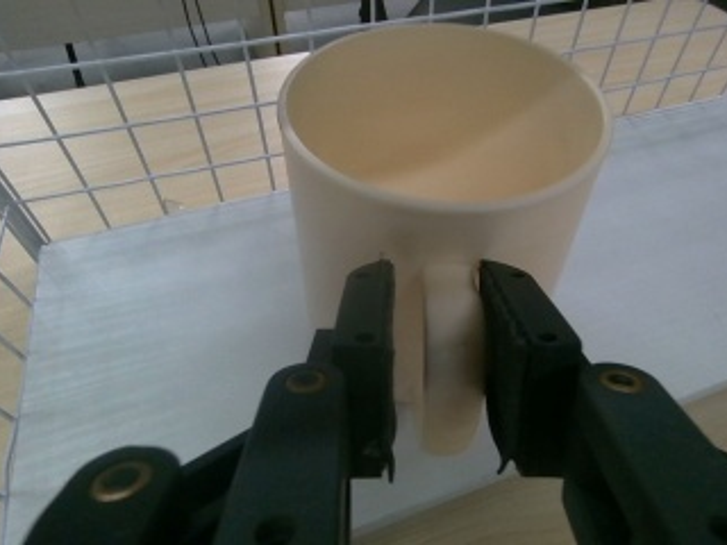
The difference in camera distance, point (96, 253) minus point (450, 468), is 6 centimetres.
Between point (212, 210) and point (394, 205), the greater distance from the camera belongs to point (212, 210).
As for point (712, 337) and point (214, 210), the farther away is point (214, 210).
